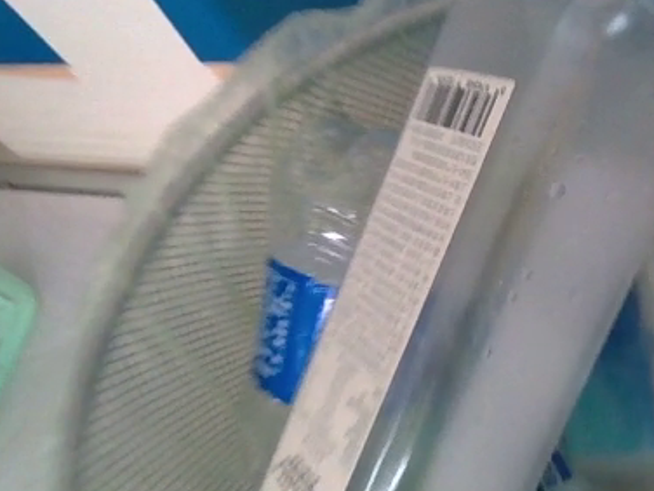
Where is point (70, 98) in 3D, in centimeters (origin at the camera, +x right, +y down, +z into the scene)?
(-21.1, -12.1, 60.6)

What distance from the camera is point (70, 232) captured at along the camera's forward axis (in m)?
0.658

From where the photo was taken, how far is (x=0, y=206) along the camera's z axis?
71.2cm

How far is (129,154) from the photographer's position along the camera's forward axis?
66.8 cm

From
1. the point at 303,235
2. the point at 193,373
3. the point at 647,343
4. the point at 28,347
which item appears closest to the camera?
the point at 647,343

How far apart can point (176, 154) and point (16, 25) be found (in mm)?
372

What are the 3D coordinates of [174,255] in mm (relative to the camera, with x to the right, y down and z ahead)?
(-49, 4, 232)

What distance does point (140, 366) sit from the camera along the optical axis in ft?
0.723

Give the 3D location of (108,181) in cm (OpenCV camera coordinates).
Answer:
(-20.7, -5.9, 68.9)

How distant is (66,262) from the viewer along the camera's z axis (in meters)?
0.642

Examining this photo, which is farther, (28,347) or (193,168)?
(28,347)

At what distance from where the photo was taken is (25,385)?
59.0cm

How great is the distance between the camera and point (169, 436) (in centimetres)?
22.6

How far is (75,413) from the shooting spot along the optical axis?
20.0 cm

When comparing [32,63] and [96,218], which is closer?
[32,63]

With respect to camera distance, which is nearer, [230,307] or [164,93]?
[230,307]

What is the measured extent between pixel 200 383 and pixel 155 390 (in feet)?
0.068

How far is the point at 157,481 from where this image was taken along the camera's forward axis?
21.4 centimetres

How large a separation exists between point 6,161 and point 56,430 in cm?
64.4

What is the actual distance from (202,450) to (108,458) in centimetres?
4.2

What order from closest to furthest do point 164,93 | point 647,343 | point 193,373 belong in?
point 647,343 < point 193,373 < point 164,93

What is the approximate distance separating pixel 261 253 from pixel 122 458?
0.290 ft

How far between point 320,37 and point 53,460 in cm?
15.0
